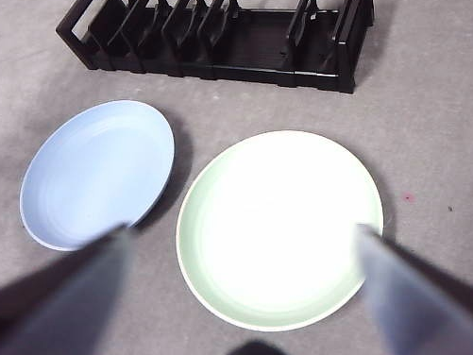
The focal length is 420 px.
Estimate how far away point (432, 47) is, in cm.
48.7
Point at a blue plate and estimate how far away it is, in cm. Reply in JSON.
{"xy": [99, 173], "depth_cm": 52.7}
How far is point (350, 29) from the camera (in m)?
0.442
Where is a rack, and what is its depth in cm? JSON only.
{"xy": [307, 45], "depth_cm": 53.5}
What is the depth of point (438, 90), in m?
0.456
